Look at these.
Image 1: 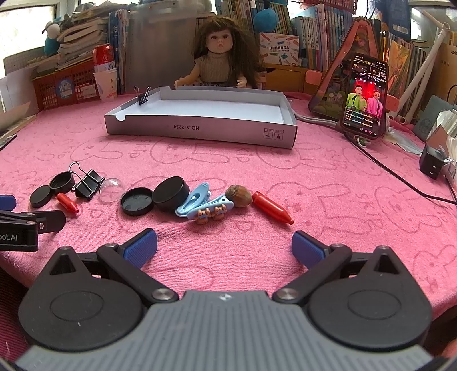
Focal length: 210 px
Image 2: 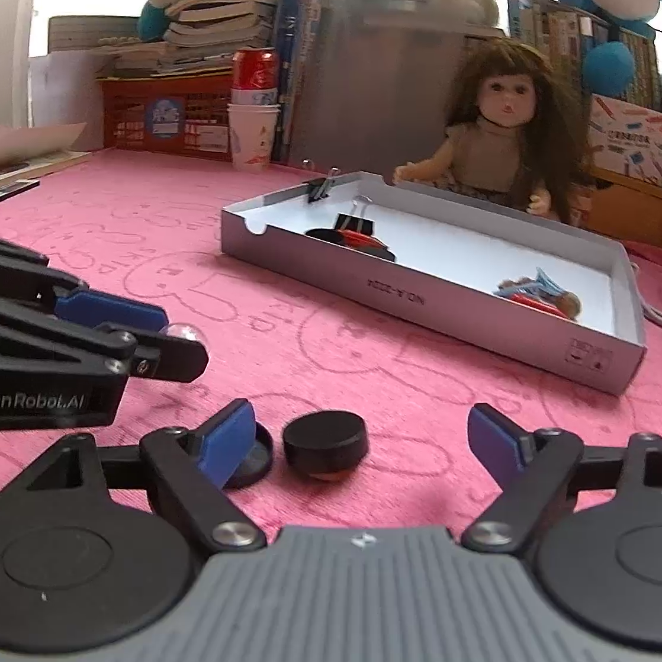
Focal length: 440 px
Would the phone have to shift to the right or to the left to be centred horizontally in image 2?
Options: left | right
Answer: right
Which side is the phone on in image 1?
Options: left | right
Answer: right
